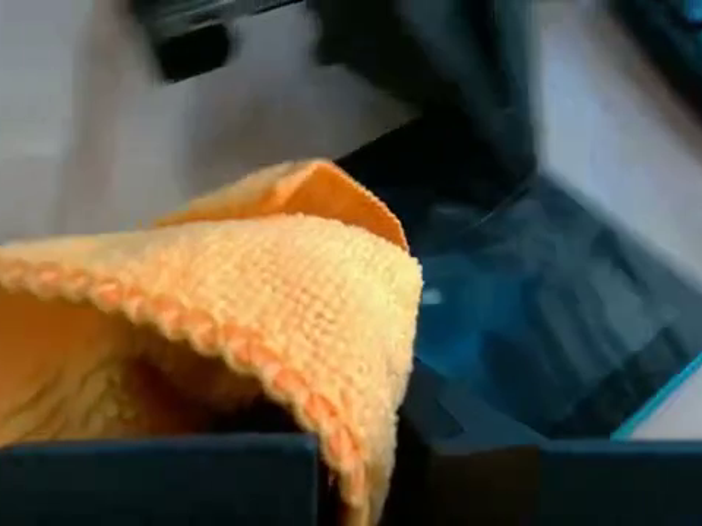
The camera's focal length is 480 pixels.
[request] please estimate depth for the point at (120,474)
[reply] I'd estimate 3.4 cm.
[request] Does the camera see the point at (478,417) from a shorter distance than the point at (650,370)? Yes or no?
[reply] Yes
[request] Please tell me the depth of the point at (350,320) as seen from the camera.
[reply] The depth is 6.8 cm.
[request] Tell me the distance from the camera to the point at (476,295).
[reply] About 14.6 cm from the camera.
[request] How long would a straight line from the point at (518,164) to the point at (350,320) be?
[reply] Close to 12.5 cm.
